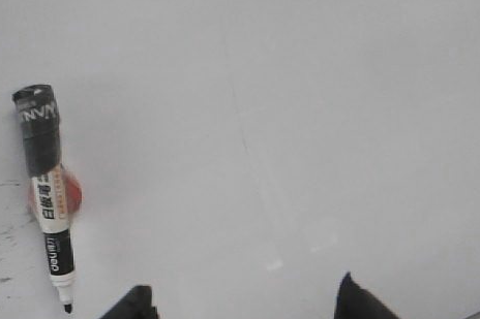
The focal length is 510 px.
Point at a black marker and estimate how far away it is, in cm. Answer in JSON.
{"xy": [35, 102], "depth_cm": 26.0}
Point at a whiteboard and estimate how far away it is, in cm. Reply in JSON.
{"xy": [272, 138], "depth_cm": 34.2}
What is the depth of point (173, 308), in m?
0.365
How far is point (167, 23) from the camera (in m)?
0.292
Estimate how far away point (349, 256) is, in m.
0.403
